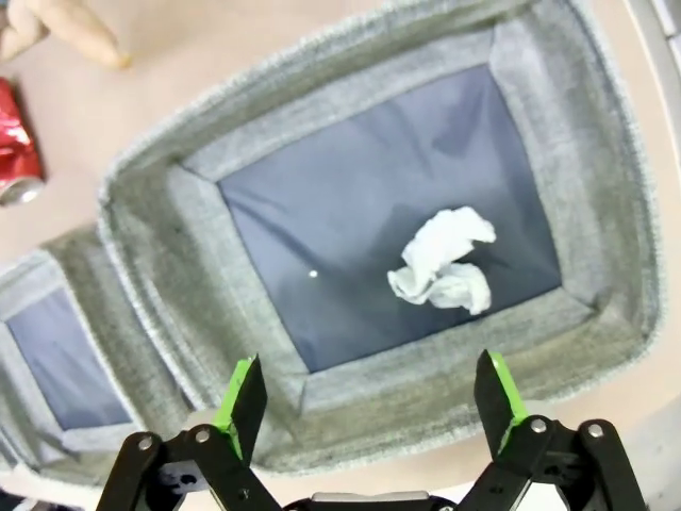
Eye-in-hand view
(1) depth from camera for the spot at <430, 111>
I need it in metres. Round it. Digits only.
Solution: 0.23
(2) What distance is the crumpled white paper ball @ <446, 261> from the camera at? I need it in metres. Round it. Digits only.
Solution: 0.23
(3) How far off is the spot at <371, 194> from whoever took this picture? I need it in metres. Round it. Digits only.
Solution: 0.25
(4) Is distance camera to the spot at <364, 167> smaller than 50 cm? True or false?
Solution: true
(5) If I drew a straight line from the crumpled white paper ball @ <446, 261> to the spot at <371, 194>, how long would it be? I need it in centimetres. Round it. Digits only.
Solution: 7
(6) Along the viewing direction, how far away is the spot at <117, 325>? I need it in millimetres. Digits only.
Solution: 250
